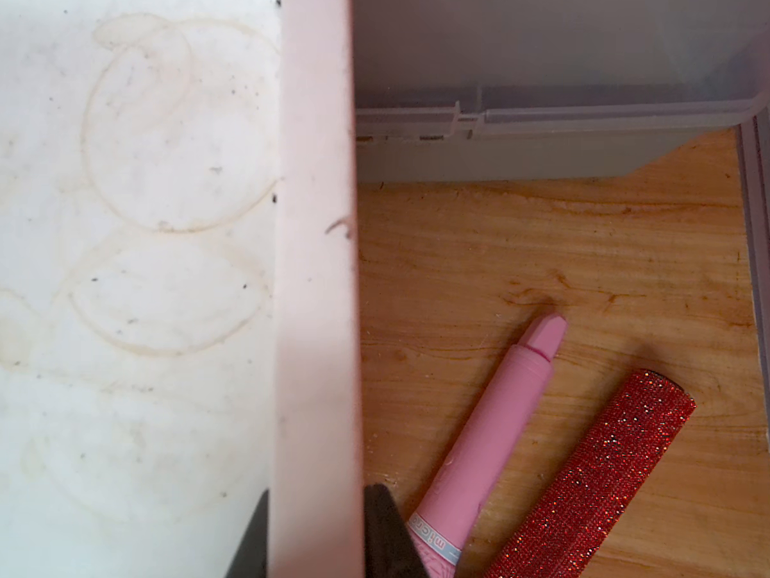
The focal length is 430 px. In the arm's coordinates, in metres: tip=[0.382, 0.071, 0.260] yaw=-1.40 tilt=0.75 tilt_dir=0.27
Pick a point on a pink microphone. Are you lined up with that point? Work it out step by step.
Pink microphone: at (442, 521)
Spot straight below the gripper: (330, 511)
Offset right in the image: about 0.055 m
Offset up in the image: about -0.048 m
Image right, in the arm's axes = (cos(yaw), sin(yaw)) = (cos(-1.40), sin(-1.40)) = (0.170, -0.985)
Image up, in the arm's axes = (-sin(yaw), cos(yaw)) = (0.985, 0.170)
Move = offset right * image right + offset up * image up = 0.055 * (0.170, -0.985) + (-0.048) * (0.985, 0.170) = (-0.038, -0.062) m
New position = tip + move = (0.382, 0.071) + (-0.038, -0.062) = (0.344, 0.009) m
Length of the move = sqrt((-0.038)^2 + (-0.062)^2) = 0.073 m
Lined up (within 0.02 m)? 0.073 >= 0.02, so no
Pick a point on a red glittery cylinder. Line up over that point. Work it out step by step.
Red glittery cylinder: at (536, 569)
Spot straight below the gripper: (330, 511)
Offset right in the image: about 0.111 m
Offset up in the image: about -0.072 m
Image right, in the arm's axes = (cos(yaw), sin(yaw)) = (cos(-1.40), sin(-1.40)) = (0.170, -0.985)
Image up, in the arm's axes = (-sin(yaw), cos(yaw)) = (0.985, 0.170)
Move = offset right * image right + offset up * image up = 0.111 * (0.170, -0.985) + (-0.072) * (0.985, 0.170) = (-0.052, -0.122) m
New position = tip + move = (0.382, 0.071) + (-0.052, -0.122) = (0.330, -0.051) m
Length of the move = sqrt((-0.052)^2 + (-0.122)^2) = 0.133 m
Lined up already (within 0.02 m)? 0.133 >= 0.02, so no
